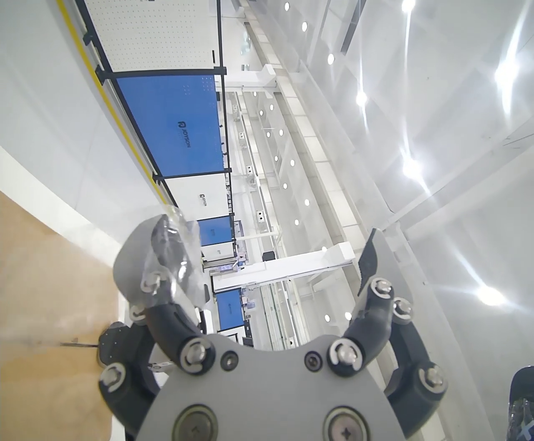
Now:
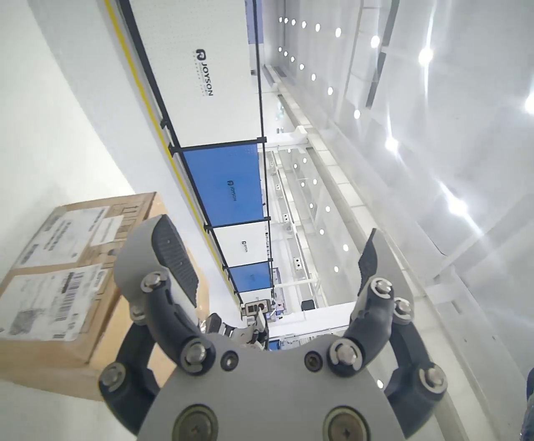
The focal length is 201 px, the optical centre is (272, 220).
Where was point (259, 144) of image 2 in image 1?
[218, 77]
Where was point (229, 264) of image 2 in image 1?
[186, 219]
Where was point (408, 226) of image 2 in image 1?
[366, 184]
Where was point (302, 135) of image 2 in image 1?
[270, 76]
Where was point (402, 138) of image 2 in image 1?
[372, 93]
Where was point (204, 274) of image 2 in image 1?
hidden
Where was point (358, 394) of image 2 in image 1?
on the gripper
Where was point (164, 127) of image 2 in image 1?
[89, 43]
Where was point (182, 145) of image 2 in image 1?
[114, 69]
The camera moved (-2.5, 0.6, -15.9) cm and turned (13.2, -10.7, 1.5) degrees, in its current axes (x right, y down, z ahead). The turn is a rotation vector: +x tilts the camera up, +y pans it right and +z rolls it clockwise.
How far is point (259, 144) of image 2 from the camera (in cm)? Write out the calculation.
Same point in image 1: (218, 77)
Lens distortion: small
Corrected for the turn = (218, 77) rotated by (-13.2, 10.7, -1.5) degrees = (258, 142)
Parallax in y = 142 - 144 = -2 px, too small to triangulate
Depth ~ 253.0 cm
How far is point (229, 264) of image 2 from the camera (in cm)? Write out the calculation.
Same point in image 1: (186, 219)
Lens distortion: small
Corrected for the turn = (186, 219) rotated by (-13.2, 10.7, -1.5) degrees = (227, 267)
Parallax in y = 267 - 264 = 3 px, too small to triangulate
Depth ~ 428.2 cm
